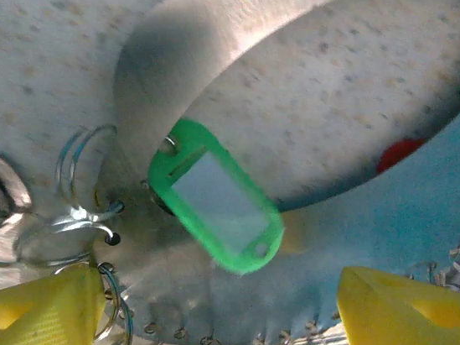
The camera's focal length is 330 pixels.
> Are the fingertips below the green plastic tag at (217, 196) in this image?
Yes
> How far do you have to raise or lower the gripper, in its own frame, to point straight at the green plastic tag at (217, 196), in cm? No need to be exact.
Up: 3 centimetres
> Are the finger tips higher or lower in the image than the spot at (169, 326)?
Higher
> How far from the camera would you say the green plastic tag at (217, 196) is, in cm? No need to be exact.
8 centimetres
